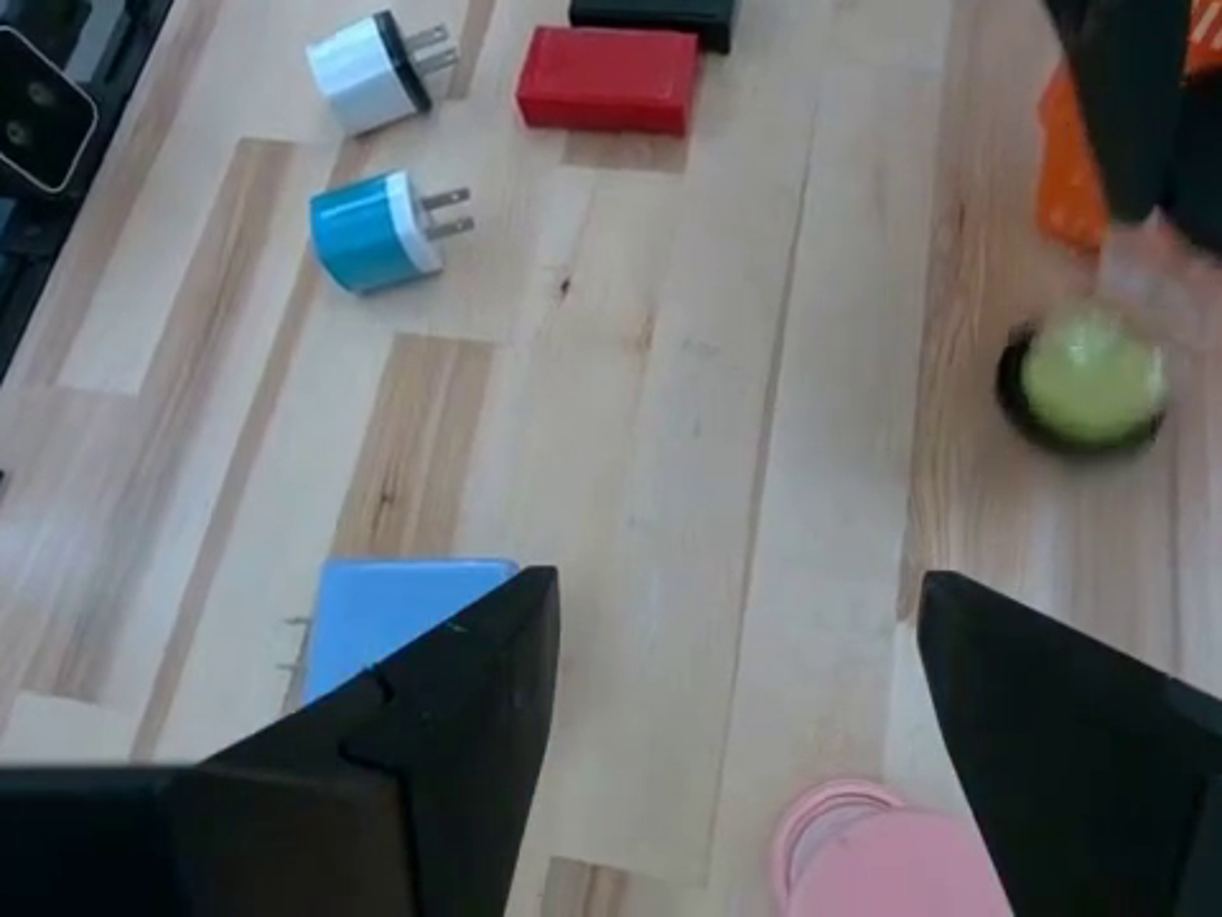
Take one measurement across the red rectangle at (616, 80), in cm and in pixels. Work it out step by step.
Actual size ≈ 6.2 cm
Edge pixels: (523, 76), (693, 84)
Apparent size = √((693 - 523)² + (84 - 76)²) = 170 px
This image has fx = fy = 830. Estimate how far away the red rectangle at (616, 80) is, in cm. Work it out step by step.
Distance = focal length × actual size / apparent size = 830 × 6.2 / 170 = 30.3 cm
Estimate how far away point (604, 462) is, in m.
0.266
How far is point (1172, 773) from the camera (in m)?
0.060
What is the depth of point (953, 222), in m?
0.282
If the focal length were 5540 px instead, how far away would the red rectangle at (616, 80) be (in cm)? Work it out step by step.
Distance = focal length × actual size / apparent size = 5540 × 6.2 / 170 = 202.0 cm
